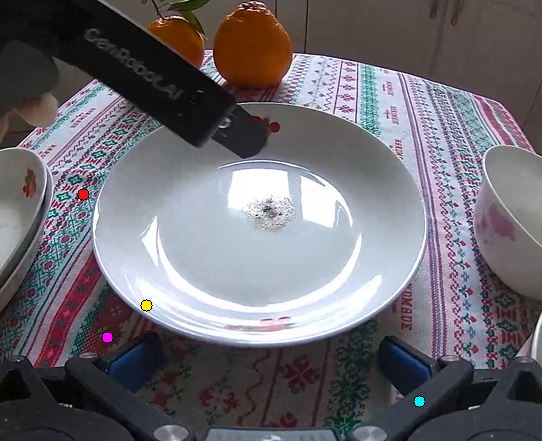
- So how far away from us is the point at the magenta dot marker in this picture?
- 5.8 inches
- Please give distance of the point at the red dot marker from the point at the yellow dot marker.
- 5.5 inches
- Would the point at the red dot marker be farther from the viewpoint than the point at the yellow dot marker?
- yes
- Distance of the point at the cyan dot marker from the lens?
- 2.5 inches
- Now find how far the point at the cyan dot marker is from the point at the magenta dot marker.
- 5.7 inches
